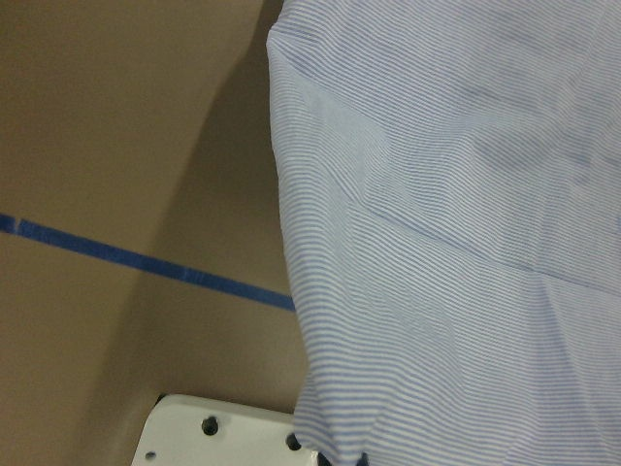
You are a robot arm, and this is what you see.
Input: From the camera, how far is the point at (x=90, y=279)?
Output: 27.1 centimeters
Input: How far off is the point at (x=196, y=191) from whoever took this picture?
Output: 28.0 centimeters
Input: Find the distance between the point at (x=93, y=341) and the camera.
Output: 27.7 centimeters
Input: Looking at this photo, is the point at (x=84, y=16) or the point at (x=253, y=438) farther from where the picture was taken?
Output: the point at (x=253, y=438)
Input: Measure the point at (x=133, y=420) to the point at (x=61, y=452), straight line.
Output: 4.7 centimeters
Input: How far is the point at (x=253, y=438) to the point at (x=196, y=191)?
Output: 16.7 centimeters
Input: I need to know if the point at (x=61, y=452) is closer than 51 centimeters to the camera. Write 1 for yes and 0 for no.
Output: 1
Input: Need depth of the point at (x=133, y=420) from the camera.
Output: 29.1 centimeters
